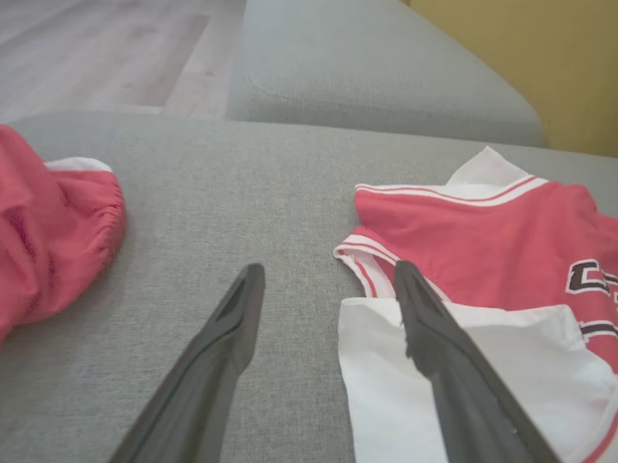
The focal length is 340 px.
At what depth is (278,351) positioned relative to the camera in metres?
0.16

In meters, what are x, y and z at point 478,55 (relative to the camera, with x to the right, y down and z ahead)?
(0.444, -0.465, 0.859)

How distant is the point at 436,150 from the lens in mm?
348

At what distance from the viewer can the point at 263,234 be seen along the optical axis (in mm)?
220

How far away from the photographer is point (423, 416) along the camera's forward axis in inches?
5.64

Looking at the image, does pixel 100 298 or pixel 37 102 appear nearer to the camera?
pixel 100 298

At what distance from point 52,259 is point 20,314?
31mm

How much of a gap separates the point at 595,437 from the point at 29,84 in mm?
1560

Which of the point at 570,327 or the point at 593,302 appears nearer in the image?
the point at 570,327

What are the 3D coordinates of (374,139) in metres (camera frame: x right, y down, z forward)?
(0.070, -0.098, 0.355)

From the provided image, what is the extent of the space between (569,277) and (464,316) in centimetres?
8.6

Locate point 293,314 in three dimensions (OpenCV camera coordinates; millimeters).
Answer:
(-8, 45, 179)

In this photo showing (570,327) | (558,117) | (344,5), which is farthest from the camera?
(344,5)

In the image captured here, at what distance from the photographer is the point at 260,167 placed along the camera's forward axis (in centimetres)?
28.2

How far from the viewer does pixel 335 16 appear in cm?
76.9

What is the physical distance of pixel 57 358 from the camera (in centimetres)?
15.3

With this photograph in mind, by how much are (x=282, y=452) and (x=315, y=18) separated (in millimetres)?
813

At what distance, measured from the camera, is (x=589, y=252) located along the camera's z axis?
0.632 feet

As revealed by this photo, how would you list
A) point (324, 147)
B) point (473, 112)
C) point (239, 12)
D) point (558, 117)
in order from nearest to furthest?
point (324, 147)
point (473, 112)
point (558, 117)
point (239, 12)

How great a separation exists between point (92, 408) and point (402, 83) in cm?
57.2

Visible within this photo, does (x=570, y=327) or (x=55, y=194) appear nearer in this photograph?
(x=570, y=327)

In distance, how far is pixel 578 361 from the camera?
142 mm
